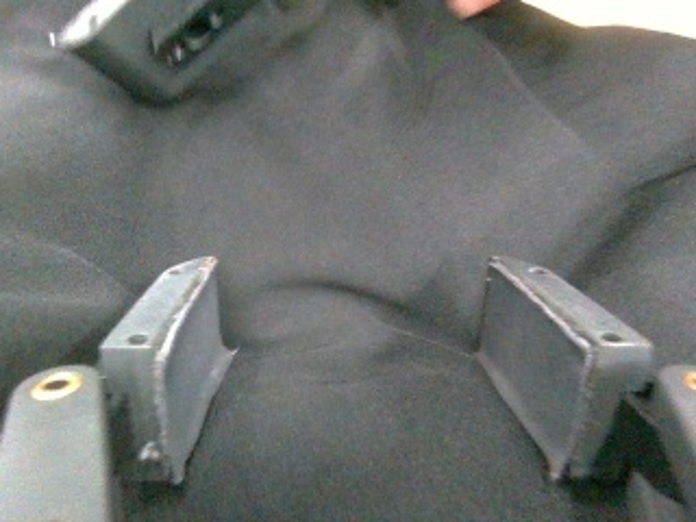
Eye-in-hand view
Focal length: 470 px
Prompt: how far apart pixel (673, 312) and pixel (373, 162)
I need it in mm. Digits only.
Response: 83

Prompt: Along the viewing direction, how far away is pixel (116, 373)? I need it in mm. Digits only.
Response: 64

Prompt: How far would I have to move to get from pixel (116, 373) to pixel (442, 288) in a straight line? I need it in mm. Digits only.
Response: 74

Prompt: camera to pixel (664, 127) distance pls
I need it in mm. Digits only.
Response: 161

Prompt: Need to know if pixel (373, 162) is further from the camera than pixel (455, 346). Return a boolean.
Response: True

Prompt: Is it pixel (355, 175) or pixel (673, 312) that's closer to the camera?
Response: pixel (673, 312)

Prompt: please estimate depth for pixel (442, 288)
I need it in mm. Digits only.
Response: 113

